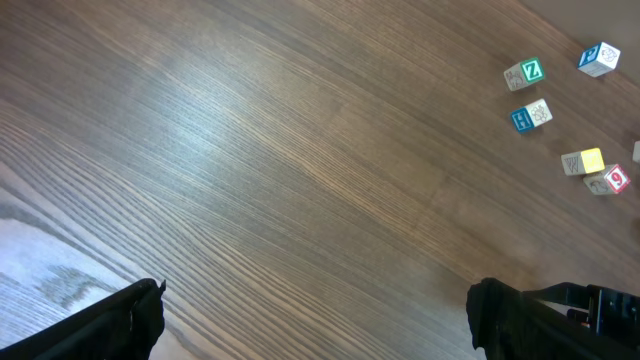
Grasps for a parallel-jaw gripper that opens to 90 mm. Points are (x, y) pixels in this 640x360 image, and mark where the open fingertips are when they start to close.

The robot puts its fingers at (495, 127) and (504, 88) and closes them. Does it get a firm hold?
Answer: No

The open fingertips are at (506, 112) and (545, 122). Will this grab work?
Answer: Yes

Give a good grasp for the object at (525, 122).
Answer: [[520, 138], [530, 99]]

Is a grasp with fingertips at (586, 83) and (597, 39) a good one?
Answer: Yes

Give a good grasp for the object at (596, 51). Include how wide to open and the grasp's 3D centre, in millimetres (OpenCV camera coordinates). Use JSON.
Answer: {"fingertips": [[575, 48], [610, 74]], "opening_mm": 64, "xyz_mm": [399, -176, 471]}

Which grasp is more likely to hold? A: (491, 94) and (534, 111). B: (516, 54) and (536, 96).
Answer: B

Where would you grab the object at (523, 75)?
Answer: [[498, 64], [541, 81]]

